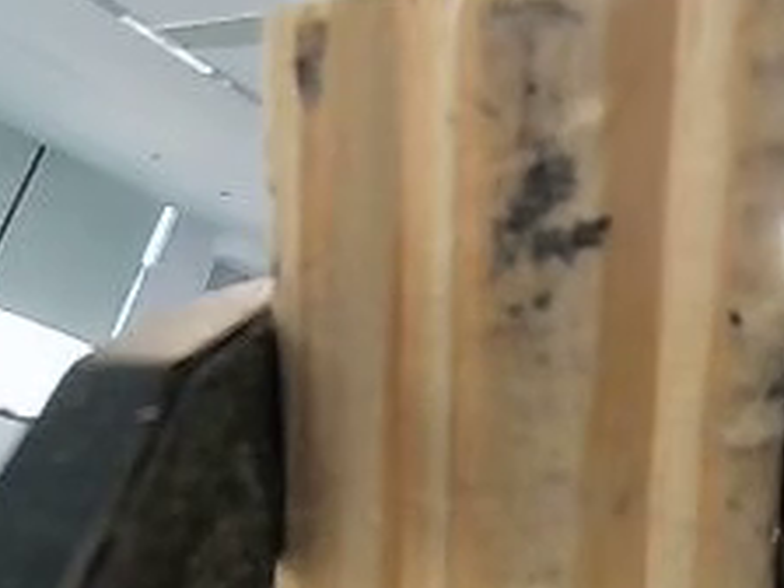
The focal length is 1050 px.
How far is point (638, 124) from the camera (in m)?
0.078
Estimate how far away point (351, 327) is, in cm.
8.4
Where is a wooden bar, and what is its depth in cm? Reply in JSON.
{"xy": [530, 176], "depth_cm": 7.9}
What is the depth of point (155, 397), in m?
0.071
